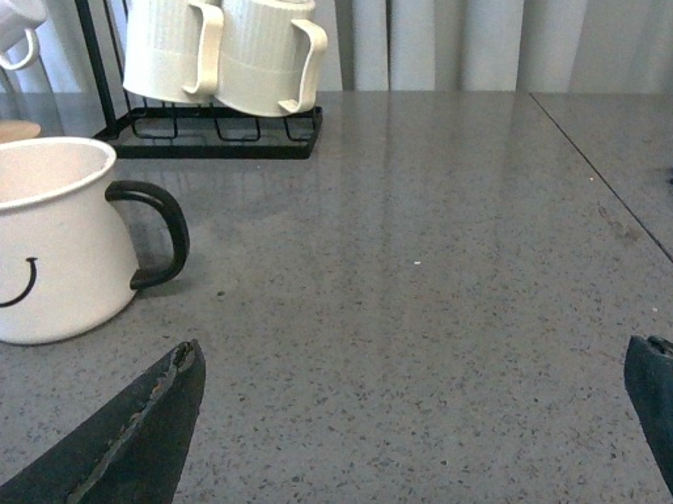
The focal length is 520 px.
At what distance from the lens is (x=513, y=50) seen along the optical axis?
2.228 feet

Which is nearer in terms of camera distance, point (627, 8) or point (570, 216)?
point (570, 216)

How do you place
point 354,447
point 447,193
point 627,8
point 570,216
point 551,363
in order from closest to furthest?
1. point 354,447
2. point 551,363
3. point 570,216
4. point 447,193
5. point 627,8

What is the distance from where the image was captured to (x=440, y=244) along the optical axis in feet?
1.21

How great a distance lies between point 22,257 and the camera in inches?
9.98

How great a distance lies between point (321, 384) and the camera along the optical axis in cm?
25.9

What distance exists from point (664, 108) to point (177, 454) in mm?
725

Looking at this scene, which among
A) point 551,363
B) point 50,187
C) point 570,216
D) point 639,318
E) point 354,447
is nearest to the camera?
point 354,447

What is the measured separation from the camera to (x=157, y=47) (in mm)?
442

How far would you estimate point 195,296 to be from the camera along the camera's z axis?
12.73 inches

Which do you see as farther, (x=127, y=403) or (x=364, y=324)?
(x=364, y=324)

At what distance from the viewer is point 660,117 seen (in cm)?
59.8

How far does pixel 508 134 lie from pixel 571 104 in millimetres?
152

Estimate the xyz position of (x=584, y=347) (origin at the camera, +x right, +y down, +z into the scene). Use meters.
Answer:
(0.133, 0.051, 0.274)

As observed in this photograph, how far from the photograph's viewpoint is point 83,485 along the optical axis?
0.07 meters

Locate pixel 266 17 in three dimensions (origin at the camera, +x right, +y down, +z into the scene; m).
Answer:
(-0.056, -0.188, 0.412)

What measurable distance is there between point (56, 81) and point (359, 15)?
0.45 m

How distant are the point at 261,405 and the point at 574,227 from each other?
0.27 meters

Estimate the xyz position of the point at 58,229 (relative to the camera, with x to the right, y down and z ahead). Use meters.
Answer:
(-0.134, -0.011, 0.256)

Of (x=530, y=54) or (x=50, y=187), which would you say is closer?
(x=50, y=187)

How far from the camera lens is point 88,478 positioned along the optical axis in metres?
0.07

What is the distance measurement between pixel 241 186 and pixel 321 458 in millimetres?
288

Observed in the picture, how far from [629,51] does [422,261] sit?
549 millimetres
